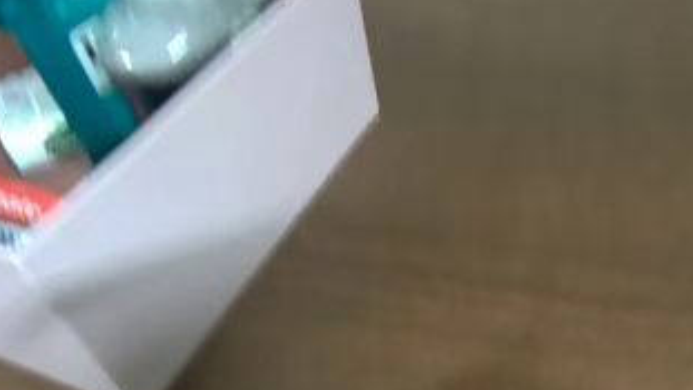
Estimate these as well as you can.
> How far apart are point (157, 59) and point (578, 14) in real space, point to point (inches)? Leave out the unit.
10.4
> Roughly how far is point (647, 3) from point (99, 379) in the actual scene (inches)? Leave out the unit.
14.2
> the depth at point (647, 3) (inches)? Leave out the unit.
16.7
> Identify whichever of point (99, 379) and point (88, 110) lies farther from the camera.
point (88, 110)
